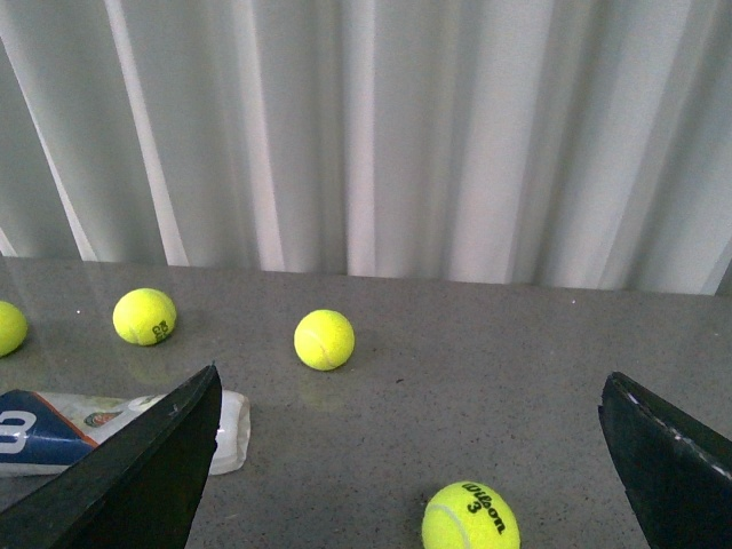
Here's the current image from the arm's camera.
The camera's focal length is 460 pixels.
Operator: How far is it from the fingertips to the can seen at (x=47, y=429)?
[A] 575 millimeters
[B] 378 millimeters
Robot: [B]
